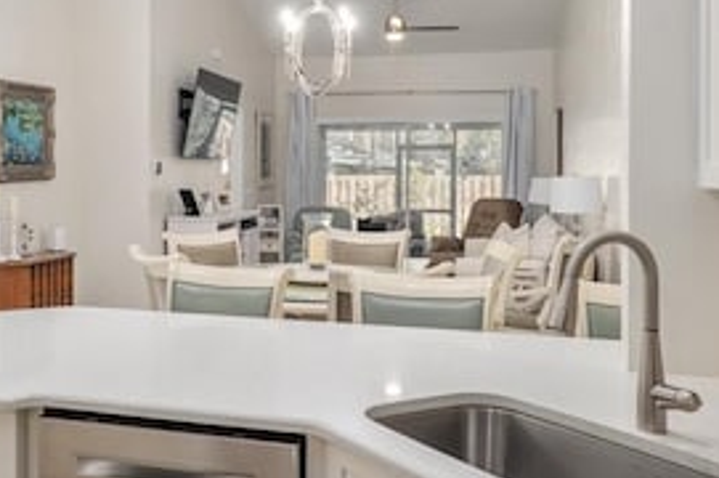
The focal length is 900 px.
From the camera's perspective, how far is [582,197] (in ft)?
18.9

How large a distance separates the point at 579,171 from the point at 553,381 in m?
5.95

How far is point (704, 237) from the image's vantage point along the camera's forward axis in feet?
6.96

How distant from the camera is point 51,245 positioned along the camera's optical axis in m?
5.89

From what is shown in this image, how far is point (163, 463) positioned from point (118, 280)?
490cm

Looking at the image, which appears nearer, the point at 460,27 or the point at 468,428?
the point at 468,428

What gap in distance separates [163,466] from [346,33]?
307 cm

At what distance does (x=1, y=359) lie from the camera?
2070 mm

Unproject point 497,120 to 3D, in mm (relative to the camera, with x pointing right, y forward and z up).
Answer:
(1521, 10734, 1375)

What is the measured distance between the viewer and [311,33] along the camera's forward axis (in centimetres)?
1000

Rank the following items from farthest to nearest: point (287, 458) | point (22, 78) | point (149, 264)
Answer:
1. point (22, 78)
2. point (149, 264)
3. point (287, 458)

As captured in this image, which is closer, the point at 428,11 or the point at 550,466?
the point at 550,466

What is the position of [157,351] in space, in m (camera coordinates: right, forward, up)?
(-0.52, 2.26, -0.29)

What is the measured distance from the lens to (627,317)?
2318 millimetres

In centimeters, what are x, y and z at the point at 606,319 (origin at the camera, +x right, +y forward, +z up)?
(85, 347, -28)

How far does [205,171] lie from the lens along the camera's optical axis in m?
8.06

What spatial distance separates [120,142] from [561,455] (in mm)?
5160

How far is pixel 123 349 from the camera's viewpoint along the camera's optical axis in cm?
226

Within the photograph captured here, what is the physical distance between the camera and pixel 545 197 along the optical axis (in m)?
7.67

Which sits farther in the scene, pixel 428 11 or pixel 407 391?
pixel 428 11

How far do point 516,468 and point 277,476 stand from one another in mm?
546

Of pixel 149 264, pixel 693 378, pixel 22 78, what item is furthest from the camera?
pixel 22 78

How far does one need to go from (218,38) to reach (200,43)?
592mm
